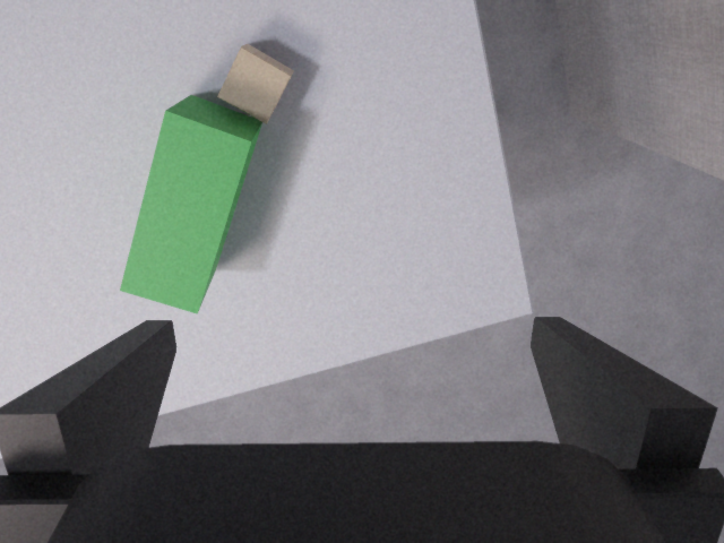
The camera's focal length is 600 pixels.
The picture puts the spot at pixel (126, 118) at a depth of 436 mm.
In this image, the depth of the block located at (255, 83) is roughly 396 mm.
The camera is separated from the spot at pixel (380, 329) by 519 mm.
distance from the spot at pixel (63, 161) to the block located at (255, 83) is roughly 166 mm
